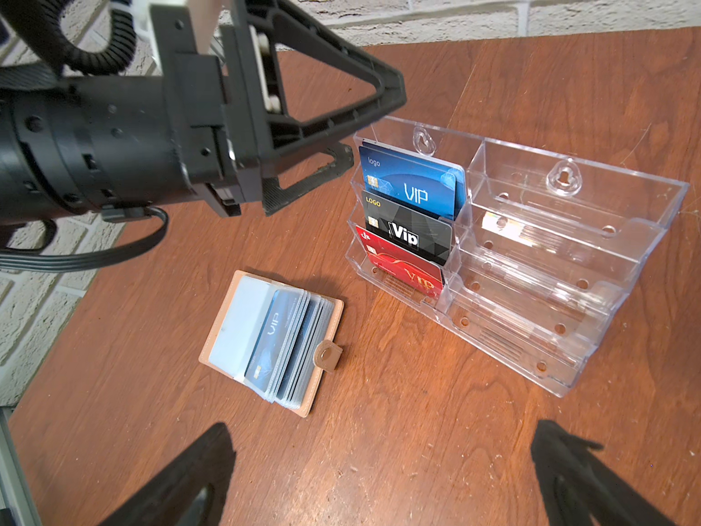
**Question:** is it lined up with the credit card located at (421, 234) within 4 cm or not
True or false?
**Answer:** true

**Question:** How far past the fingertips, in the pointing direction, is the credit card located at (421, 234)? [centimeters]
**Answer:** Approx. 15.3 cm.

